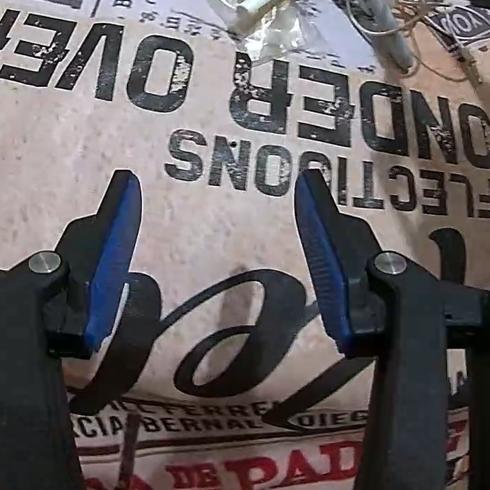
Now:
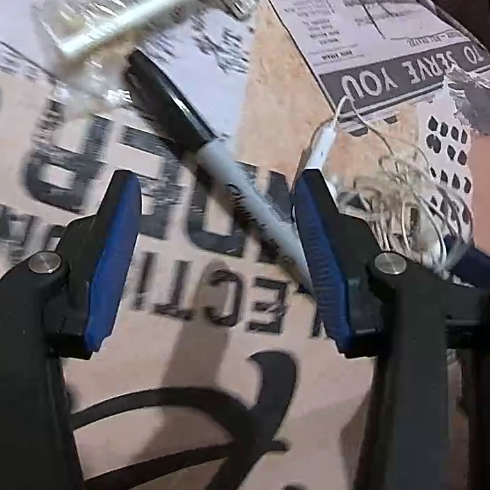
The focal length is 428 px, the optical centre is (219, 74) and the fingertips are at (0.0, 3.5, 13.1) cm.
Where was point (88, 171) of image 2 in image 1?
[282, 101]
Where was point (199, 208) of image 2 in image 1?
[369, 120]
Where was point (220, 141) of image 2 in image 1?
[370, 71]
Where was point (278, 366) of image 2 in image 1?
[451, 241]
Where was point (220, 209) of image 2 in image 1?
[384, 120]
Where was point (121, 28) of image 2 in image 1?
out of view
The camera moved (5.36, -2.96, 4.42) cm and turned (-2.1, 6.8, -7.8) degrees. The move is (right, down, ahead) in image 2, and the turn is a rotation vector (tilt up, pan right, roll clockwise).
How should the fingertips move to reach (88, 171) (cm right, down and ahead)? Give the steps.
Same point in image 1: (282, 101)
Lens distortion: small
With the camera's turn undone = (282, 101) rotated by (2.1, -6.8, 7.8) degrees = (228, 90)
Disparity in x = 228 − 88 = 140 px
Pixels from centre = 228 − 219 = 9 px
Depth = (focal length × move right − pixels from centre × move ahead) / disparity = (428 × 5.36 − 9 × 4.42) / 140 = (2294.08 − 39.78) / 140 = 2254.3 / 140 = 16.1 cm
Right of the camera ≈ -5.2 cm
Down from the camera ≈ 3.8 cm
From the fingertips = (right, down, depth) − fingertips = (-5.2, 3.8, 16.1) − (0.0, 3.5, 13.1) = (-5.2, 0.3, 3.0) cm
Is that point where the fingertips would close? no
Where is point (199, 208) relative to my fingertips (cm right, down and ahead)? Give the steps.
Same point in image 1: (369, 120)
Lens distortion: too large to triangulate
Depth ≈ 16.2 cm
Right of the camera ≈ -0.8 cm
Down from the camera ≈ 5.3 cm
From the fingertips = (right, down, depth) − fingertips = (-0.8, 5.3, 16.2) − (0.0, 3.5, 13.1) = (-0.8, 1.8, 3.1) cm
Is that point where the fingertips would close? no
